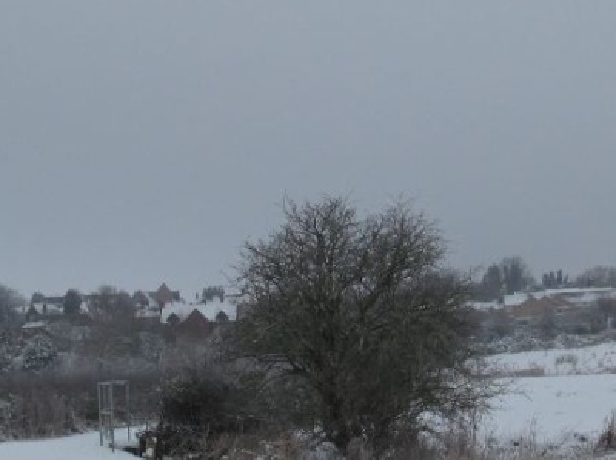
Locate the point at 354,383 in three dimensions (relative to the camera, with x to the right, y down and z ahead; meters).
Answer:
(1.00, 3.21, 19.70)

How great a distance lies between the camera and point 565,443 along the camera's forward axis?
17223mm

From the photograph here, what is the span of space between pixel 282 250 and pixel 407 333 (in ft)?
10.6

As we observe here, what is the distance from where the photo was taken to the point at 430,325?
19536 mm

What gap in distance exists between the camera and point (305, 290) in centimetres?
2006

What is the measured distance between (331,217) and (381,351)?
3.05 m

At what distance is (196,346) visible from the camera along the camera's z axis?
92.2 feet

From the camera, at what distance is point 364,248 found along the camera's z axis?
20.3 metres

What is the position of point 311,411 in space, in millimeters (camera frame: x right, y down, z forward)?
(113, 3901, 20342)

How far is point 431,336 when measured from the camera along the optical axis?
1943 centimetres

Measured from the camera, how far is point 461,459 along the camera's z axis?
16.6 m

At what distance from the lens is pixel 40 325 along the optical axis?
60109mm

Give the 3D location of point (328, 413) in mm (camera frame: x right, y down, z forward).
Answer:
(471, 3906, 20162)

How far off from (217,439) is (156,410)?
306 centimetres

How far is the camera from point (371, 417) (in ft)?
64.8
